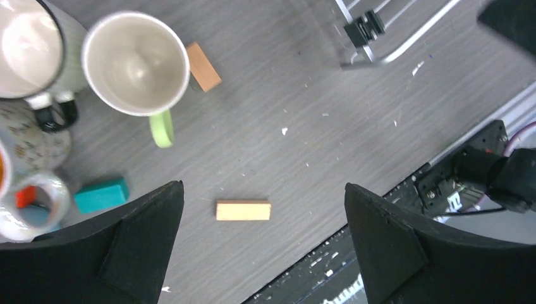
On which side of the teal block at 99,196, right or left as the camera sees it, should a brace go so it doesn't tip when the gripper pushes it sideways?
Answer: Left
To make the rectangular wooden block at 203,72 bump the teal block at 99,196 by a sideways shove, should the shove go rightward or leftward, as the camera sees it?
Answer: Leftward
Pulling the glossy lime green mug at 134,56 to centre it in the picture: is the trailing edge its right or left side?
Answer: Left
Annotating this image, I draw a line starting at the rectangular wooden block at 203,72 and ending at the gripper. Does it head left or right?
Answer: Right
